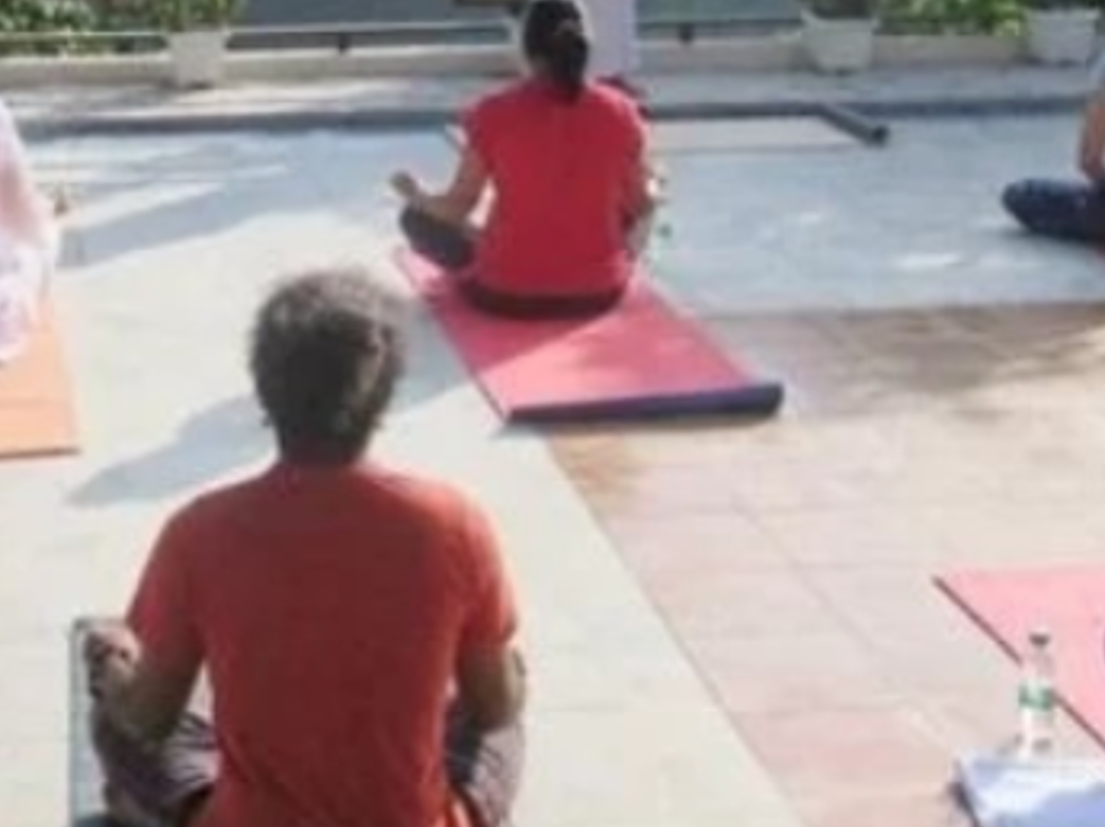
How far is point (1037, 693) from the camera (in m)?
3.703
